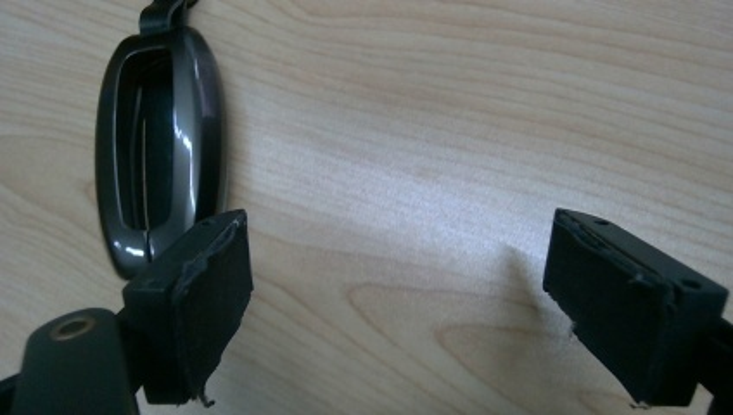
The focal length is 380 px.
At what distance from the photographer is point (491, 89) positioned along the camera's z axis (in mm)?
133

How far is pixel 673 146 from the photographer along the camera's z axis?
0.400 ft

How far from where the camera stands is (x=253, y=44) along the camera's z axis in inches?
5.76

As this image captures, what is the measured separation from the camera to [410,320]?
0.110 meters

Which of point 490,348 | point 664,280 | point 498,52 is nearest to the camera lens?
point 664,280

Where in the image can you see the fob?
(159, 144)

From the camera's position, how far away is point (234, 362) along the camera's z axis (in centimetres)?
11.0

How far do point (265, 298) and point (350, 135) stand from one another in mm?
61

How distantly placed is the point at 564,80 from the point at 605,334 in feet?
0.311

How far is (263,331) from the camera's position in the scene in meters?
0.112

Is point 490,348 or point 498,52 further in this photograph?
point 498,52

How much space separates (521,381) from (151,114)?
14.3 centimetres

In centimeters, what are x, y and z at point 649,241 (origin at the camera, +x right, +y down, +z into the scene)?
(8.6, 1.0, 11.3)

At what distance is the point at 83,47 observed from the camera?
0.152 metres

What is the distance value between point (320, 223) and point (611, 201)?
92mm

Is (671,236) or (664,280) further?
(671,236)

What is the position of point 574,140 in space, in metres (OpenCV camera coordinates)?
(0.070, -0.022, 0.125)

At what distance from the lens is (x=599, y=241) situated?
7.4 centimetres
